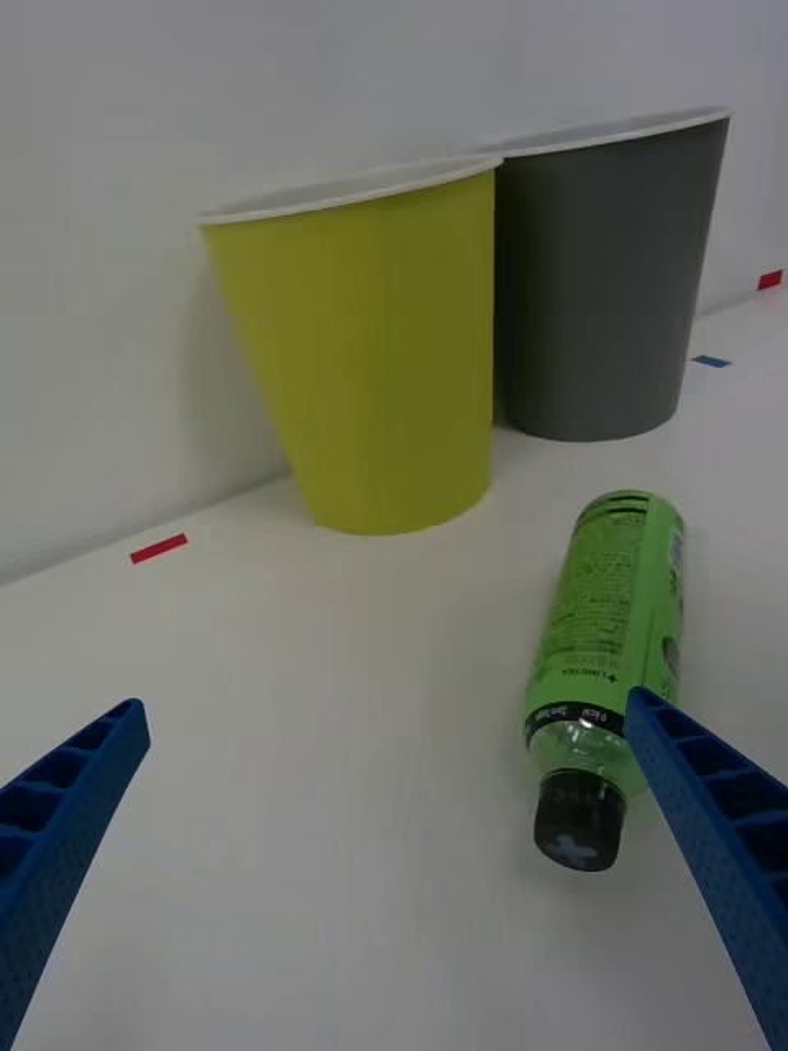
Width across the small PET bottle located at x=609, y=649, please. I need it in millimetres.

Approximately 60 millimetres.

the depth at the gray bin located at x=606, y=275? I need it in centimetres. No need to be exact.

Approximately 47 centimetres.

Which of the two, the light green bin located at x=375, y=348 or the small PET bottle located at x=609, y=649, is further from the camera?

The light green bin.

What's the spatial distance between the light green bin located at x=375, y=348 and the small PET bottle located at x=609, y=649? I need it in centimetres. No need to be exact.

Approximately 23 centimetres.

